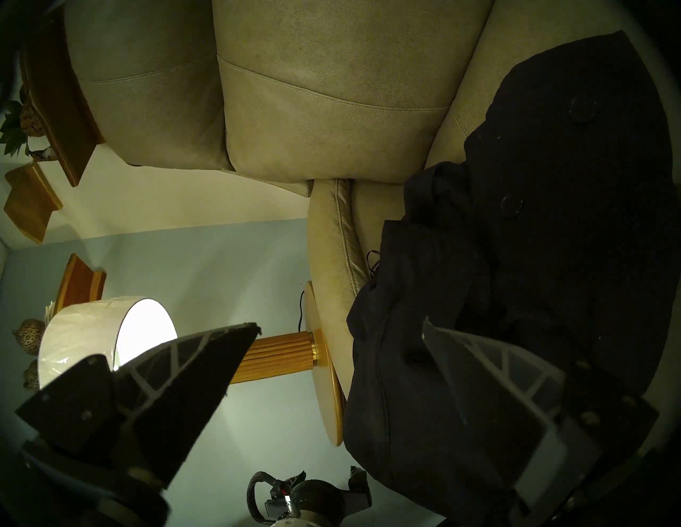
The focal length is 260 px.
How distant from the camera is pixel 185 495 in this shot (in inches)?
29.94

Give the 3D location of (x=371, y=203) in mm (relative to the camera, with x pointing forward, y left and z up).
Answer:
(462, -62, 98)

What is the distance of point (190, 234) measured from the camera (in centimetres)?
137.7

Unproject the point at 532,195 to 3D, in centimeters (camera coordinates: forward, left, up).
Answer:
(18.8, -15.6, 5.0)

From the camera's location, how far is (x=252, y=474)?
33.70 inches

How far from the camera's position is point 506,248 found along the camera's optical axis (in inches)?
8.43

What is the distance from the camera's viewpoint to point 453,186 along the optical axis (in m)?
0.274

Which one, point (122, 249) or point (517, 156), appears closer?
point (517, 156)

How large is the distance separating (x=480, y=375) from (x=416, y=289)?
0.161 metres

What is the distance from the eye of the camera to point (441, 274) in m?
0.228

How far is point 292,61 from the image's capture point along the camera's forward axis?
0.985 feet

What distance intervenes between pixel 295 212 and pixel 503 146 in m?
1.353

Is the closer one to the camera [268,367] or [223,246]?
[268,367]

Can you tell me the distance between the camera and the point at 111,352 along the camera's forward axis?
0.504 metres

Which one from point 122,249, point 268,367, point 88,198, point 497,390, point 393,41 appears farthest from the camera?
point 122,249

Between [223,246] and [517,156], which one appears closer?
[517,156]

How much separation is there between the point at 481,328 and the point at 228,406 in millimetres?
1083

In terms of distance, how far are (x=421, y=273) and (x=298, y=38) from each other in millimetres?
306

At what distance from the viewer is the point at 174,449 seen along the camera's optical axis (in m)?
0.063

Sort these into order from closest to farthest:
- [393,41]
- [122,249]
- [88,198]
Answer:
[393,41]
[88,198]
[122,249]

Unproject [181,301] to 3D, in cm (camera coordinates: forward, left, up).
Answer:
(117.9, 74.1, -20.6)

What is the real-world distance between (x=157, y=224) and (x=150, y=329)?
756mm

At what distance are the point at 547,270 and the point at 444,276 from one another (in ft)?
0.263
